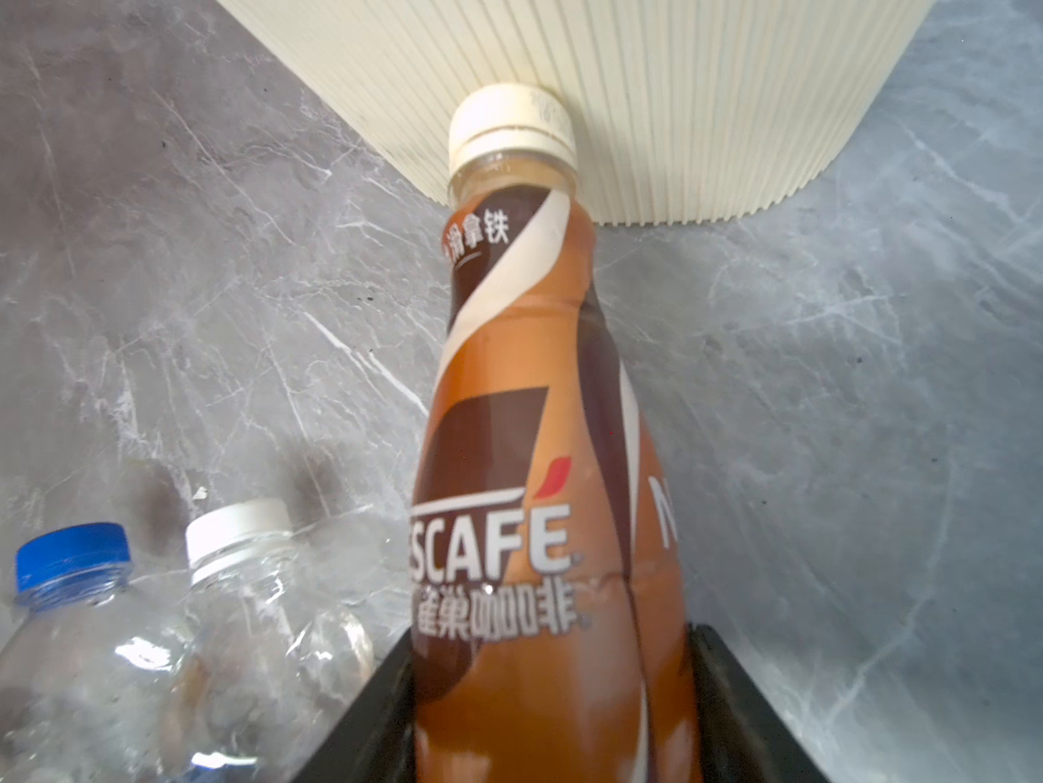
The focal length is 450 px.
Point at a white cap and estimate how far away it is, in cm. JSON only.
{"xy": [508, 115], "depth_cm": 9.5}
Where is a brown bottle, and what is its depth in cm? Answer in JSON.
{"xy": [548, 606], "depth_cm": 6.2}
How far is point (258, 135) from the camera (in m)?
0.237
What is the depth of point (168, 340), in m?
0.229
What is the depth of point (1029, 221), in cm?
14.4
